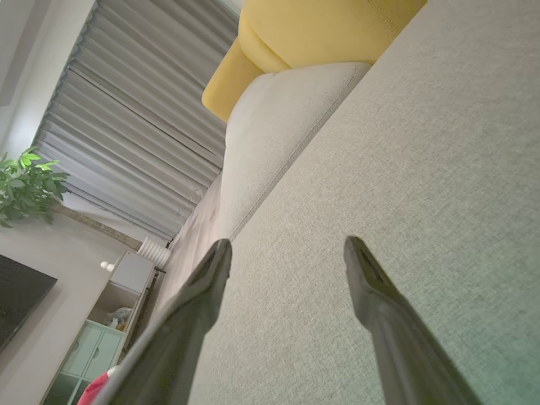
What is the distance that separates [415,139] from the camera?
21.7 centimetres

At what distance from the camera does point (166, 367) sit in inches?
2.37

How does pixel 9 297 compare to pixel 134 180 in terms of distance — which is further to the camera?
pixel 134 180

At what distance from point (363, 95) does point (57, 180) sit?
3688 millimetres

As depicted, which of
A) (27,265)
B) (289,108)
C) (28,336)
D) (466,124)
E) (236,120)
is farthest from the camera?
(27,265)

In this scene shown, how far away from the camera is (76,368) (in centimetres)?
187.1

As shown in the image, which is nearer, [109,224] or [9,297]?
[9,297]

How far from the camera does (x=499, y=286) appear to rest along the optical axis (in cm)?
12.1

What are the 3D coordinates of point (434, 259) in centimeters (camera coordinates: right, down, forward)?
(9.4, 3.3, 15.2)

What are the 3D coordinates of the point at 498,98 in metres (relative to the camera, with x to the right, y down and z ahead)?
(0.148, -0.068, 0.174)

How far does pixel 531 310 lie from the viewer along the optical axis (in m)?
0.107

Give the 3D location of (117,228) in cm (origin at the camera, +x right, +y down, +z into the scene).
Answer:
(-205.6, 35.1, 380.5)

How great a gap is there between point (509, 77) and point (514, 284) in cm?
14.1

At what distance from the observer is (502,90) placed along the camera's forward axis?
0.576 feet

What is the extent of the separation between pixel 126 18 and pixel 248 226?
12.512ft

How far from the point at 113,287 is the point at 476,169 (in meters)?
3.112

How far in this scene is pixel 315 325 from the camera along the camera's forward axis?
0.645 ft

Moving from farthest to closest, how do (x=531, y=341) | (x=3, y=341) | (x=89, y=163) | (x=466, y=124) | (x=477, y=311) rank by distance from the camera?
(x=89, y=163)
(x=3, y=341)
(x=466, y=124)
(x=477, y=311)
(x=531, y=341)

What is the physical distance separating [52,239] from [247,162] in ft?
10.767

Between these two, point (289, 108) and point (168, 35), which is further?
point (168, 35)

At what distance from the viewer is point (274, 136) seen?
69.8 centimetres

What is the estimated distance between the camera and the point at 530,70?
0.545 feet

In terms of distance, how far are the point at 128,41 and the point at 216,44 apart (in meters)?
0.982
